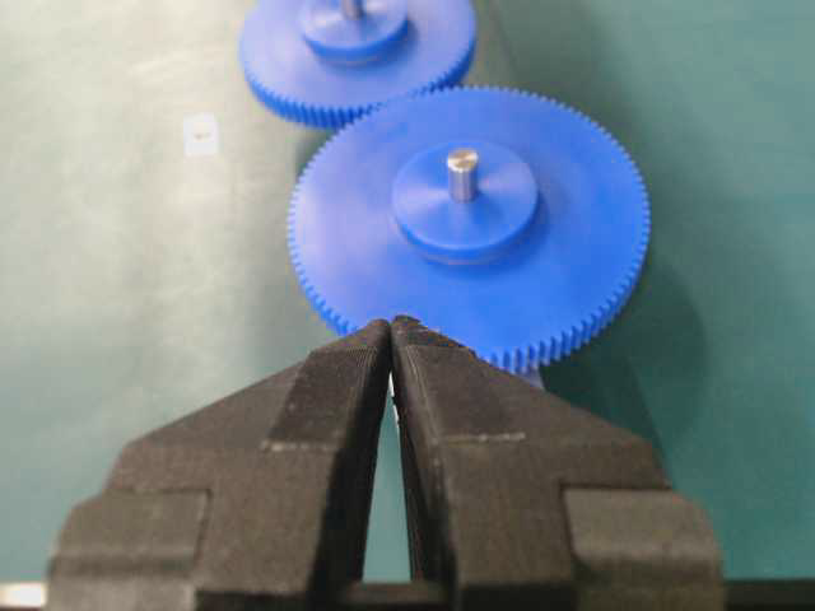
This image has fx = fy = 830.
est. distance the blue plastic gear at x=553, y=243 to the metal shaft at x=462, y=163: 0.05 metres.
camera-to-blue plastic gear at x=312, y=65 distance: 0.41 metres.
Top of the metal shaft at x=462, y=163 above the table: 0.08 metres.
